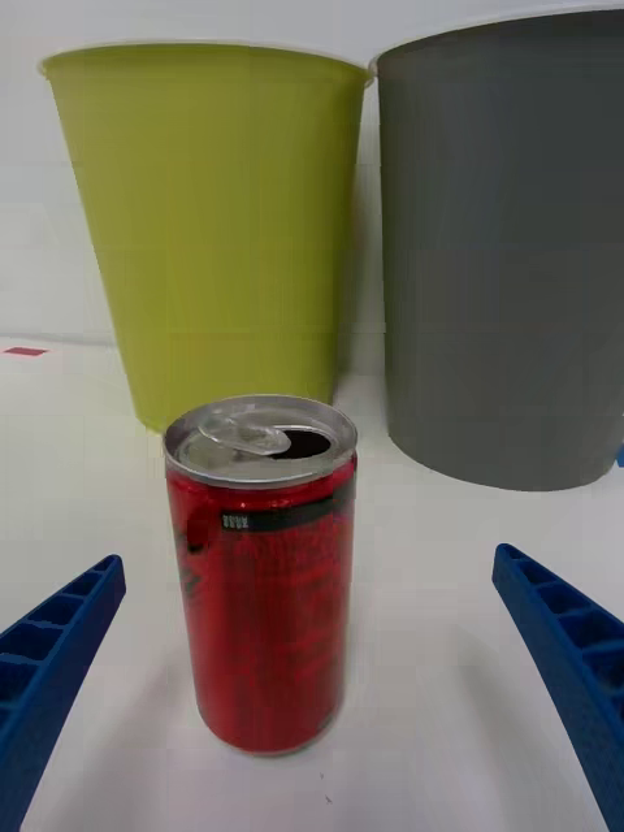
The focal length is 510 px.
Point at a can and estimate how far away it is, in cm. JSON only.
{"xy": [264, 573], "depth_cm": 12.7}
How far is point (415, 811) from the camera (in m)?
0.146
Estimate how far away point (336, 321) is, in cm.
38.3
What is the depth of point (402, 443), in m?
0.346
